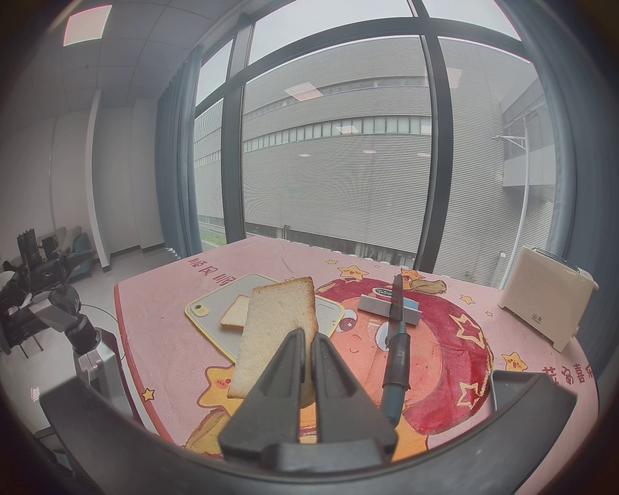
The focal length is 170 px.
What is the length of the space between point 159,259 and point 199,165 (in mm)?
1767

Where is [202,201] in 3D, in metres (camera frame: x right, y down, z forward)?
(-1.348, -0.583, 1.877)

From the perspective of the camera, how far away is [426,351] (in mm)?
201

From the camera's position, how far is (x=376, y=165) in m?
0.813

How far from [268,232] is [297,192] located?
0.450m

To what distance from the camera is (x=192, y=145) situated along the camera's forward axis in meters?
1.394

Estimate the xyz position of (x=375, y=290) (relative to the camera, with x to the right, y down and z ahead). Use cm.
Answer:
(15.5, 10.1, 36.8)

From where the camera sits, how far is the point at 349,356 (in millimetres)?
209

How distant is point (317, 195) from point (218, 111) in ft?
4.755

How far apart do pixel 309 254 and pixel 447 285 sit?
43.3 centimetres

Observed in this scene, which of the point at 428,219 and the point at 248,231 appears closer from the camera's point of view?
the point at 428,219

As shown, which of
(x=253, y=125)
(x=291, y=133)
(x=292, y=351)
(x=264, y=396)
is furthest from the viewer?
(x=253, y=125)

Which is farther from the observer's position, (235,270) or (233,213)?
(233,213)

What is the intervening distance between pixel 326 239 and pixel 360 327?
2.845ft

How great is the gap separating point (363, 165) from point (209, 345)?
0.987 m

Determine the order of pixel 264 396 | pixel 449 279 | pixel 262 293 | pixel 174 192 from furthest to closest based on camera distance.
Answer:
pixel 174 192 → pixel 449 279 → pixel 262 293 → pixel 264 396

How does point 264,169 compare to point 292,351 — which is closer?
point 292,351

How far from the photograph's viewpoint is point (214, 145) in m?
1.449

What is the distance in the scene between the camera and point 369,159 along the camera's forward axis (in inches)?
32.31

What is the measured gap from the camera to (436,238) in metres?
0.617

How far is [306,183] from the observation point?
106.9 centimetres

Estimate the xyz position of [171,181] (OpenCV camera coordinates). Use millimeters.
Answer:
(-1557, -754, 1500)

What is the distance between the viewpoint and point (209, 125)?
4.647ft
